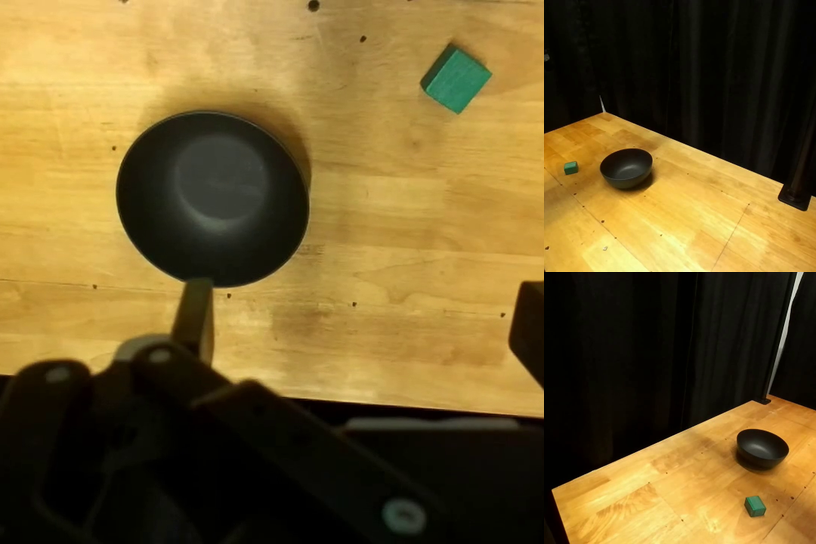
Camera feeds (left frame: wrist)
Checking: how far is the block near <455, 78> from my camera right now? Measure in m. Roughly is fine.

0.45

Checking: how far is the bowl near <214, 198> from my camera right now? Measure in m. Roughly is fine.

0.55

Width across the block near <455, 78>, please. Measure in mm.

43

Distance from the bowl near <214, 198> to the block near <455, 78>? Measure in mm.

243

